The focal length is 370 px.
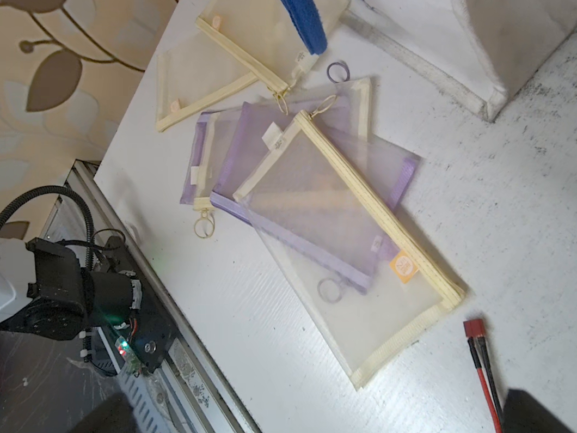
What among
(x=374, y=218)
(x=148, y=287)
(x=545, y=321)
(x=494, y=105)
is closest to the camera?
(x=545, y=321)

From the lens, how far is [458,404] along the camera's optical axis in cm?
26.4

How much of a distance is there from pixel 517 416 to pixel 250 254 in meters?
0.336

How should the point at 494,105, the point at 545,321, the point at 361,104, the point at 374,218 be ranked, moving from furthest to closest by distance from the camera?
the point at 361,104 > the point at 374,218 > the point at 494,105 > the point at 545,321

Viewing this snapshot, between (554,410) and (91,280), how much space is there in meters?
0.479

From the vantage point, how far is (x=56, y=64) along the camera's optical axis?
632mm

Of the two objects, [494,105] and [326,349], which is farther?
[326,349]

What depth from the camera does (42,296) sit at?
394 millimetres

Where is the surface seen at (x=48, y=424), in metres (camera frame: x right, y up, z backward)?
(-0.372, -0.302, -0.604)

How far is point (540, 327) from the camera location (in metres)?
0.241

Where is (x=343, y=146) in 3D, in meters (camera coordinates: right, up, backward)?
(0.055, 0.064, -0.352)

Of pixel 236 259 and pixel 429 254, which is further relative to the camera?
pixel 236 259

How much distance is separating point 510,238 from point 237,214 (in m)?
0.273

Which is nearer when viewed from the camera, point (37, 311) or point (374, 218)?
point (374, 218)

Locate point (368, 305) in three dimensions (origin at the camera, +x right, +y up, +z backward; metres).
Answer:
(0.070, -0.071, -0.314)

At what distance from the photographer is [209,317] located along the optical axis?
0.436 meters

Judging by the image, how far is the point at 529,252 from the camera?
251 mm

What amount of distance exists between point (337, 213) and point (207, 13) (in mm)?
374

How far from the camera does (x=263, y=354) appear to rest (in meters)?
0.378

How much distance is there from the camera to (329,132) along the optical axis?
14.36 inches

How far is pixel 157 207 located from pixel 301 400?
0.331 m

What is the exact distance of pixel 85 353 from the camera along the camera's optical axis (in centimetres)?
54.9

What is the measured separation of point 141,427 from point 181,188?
284 mm
